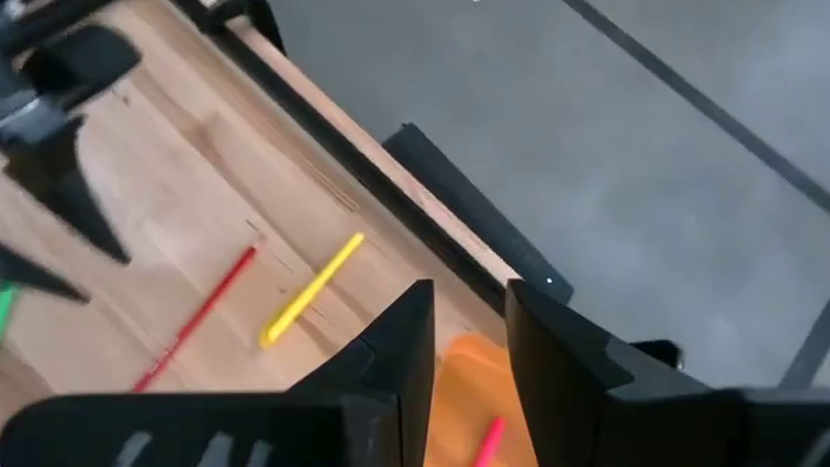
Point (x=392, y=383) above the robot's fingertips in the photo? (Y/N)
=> N
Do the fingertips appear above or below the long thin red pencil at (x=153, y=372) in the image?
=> above
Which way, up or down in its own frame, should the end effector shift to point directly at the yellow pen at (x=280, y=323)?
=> down
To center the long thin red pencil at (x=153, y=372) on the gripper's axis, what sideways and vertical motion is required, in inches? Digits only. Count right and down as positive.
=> -10.1, 8.2
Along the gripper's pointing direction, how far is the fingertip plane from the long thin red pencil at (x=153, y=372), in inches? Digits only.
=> 8.9
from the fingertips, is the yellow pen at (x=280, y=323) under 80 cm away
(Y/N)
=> Y
